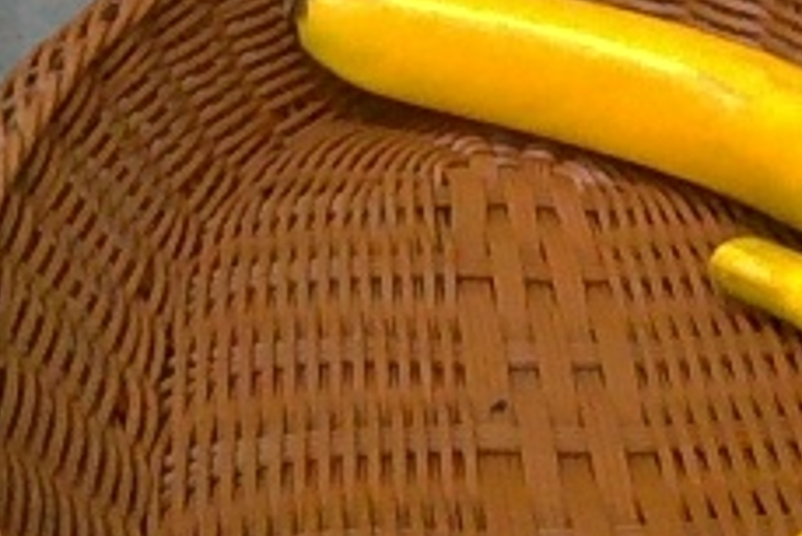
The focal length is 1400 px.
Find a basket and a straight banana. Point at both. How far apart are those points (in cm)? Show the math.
Basket: at (365, 418), depth ≈ 31.5 cm
Straight banana: at (691, 103), depth ≈ 36.5 cm
Gap across the image ≈ 11.1 cm
Depth gap = 36.5 - 31.5 = 5.0 cm
Total distance = sqrt(gap across the image^2 + depth gap^2) = sqrt(11.1^2 + 5.0^2) = 12.2 cm
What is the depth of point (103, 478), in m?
0.28
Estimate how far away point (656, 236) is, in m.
0.37
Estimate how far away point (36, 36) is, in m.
0.50
